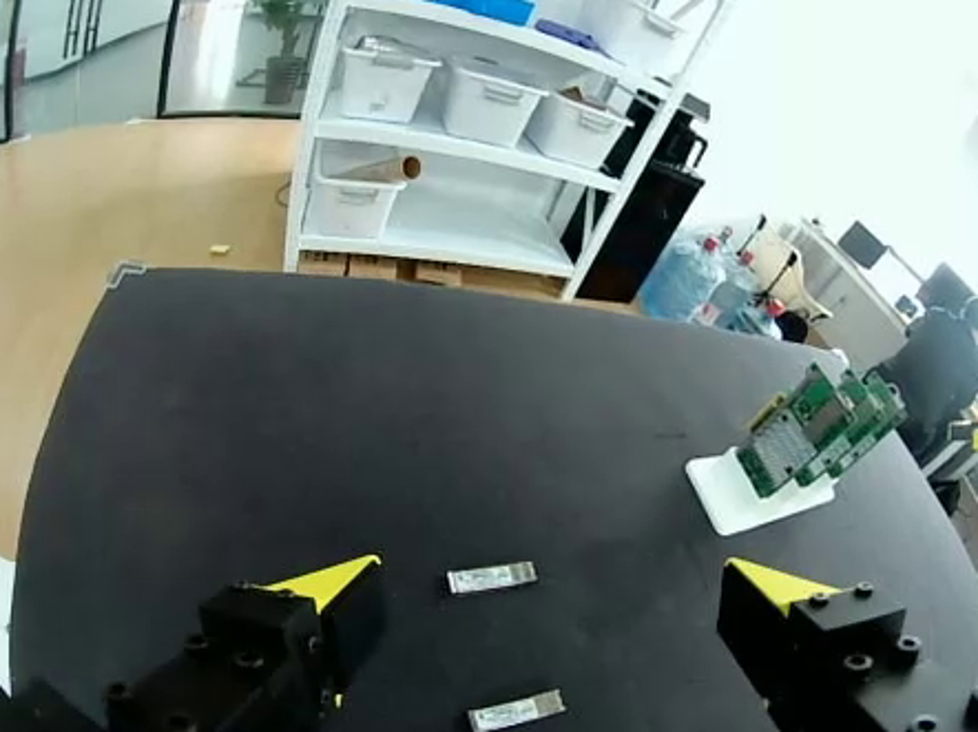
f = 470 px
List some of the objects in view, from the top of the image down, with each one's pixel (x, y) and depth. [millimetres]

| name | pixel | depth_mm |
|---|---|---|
| clear plastic bin | [383, 80] | 1074 |
| clear plastic bin | [490, 102] | 1206 |
| clear plastic bin | [563, 127] | 1350 |
| white storage shelf | [425, 133] | 1195 |
| brown cardboard tube | [399, 169] | 1272 |
| clear plastic bin | [335, 206] | 1307 |
| white storage shelf | [421, 224] | 1601 |
| black computer monitor | [866, 248] | 2386 |
| large plastic water bottle | [687, 273] | 2018 |
| large plastic water bottle | [737, 286] | 2097 |
| white plastic stand | [729, 498] | 410 |

